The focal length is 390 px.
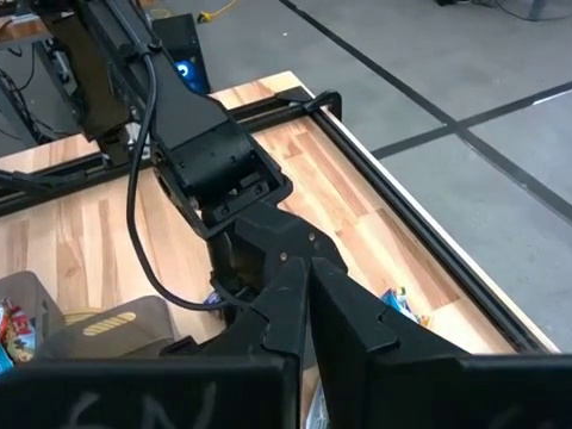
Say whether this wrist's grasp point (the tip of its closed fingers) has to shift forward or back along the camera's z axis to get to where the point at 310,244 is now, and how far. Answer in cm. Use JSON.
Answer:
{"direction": "forward", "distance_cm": 14.5}

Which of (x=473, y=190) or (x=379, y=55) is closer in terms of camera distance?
(x=473, y=190)

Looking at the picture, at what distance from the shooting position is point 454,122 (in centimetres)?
210.7

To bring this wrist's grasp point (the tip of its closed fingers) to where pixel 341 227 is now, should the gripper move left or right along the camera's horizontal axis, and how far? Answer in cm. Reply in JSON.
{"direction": "right", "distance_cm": 7.3}

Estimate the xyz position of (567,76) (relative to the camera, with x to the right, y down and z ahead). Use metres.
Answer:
(1.666, -0.814, 2.308)

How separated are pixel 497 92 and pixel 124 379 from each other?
104.50 inches

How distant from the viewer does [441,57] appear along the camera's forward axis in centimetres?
258.9

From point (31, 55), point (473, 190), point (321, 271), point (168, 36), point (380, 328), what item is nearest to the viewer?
point (380, 328)

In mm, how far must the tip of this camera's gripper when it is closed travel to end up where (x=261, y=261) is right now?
146

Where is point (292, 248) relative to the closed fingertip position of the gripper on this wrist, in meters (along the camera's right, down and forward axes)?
(-0.004, 0.004, 0.138)

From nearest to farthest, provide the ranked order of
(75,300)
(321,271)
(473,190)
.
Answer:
(321,271)
(75,300)
(473,190)

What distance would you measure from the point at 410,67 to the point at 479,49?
1.706 feet

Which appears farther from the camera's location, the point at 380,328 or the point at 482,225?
the point at 482,225

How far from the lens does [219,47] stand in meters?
3.014

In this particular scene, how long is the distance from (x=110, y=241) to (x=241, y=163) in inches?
15.41

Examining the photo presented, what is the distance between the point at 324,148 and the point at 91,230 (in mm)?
415

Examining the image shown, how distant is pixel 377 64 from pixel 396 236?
7.655 ft

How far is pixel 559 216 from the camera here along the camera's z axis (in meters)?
1.619

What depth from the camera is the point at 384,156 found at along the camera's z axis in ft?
6.458

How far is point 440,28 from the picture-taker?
289.4 cm

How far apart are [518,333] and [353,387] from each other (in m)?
0.452

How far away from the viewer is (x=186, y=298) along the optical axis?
513 millimetres

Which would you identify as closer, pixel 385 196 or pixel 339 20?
pixel 385 196

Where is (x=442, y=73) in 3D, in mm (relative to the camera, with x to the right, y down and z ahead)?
(984, -888, 2447)

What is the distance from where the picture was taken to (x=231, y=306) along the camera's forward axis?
33.5 cm

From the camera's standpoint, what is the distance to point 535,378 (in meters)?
0.036

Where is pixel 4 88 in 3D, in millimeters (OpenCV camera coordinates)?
(-1096, -489, 1465)
